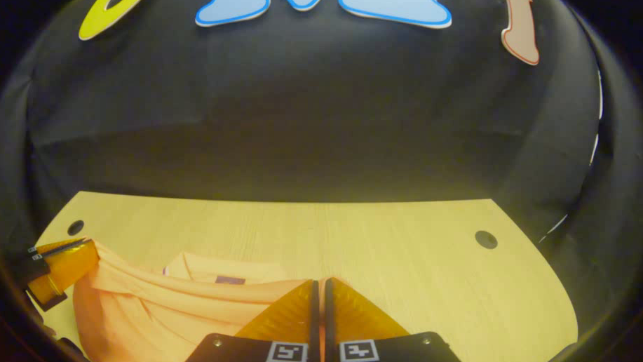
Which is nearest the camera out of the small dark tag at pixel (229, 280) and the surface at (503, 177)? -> the small dark tag at pixel (229, 280)
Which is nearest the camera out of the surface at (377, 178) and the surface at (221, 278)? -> the surface at (221, 278)
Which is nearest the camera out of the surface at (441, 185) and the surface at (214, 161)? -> the surface at (214, 161)
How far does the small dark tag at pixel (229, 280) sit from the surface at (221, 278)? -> 1.2 centimeters
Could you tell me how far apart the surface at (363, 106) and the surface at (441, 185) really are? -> 24.8 centimeters
